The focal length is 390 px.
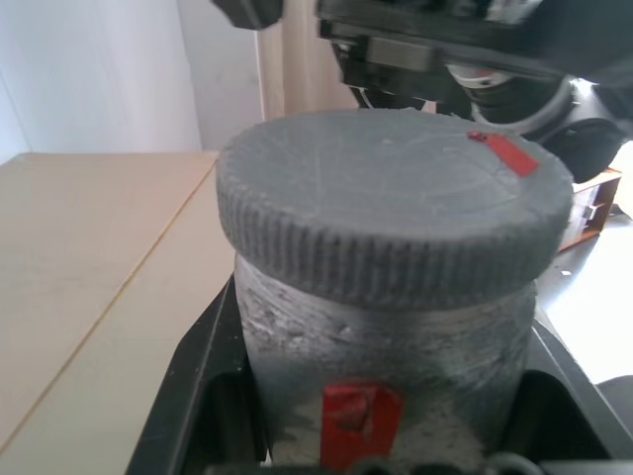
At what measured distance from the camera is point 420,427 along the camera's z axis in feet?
0.193

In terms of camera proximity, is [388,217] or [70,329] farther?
[70,329]

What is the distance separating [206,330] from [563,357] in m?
0.060

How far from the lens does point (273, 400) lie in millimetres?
62

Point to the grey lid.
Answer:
(391,193)

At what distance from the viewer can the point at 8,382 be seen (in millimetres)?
278

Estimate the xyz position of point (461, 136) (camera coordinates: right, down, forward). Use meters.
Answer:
(0.024, -0.017, 0.065)

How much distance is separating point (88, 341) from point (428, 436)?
0.329 meters

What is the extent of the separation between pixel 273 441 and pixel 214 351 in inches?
0.75

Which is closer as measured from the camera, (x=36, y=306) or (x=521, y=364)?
(x=521, y=364)

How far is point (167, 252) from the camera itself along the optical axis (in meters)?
0.427

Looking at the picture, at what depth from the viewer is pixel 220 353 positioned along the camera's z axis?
62 millimetres

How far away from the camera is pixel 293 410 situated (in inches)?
2.37

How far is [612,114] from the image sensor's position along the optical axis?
256 mm

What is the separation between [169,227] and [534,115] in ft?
1.320

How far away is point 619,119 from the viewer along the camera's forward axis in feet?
0.838

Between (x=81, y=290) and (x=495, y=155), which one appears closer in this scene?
(x=495, y=155)

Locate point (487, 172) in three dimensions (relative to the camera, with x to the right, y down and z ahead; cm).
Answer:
(2.6, -1.0, 6.0)
